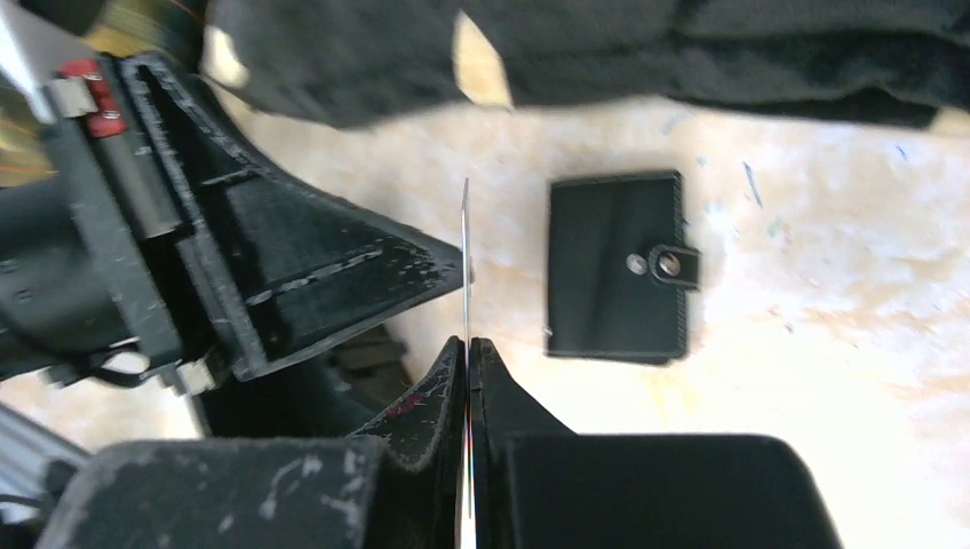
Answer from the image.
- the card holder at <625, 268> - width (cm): 8.4
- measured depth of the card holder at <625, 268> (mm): 276
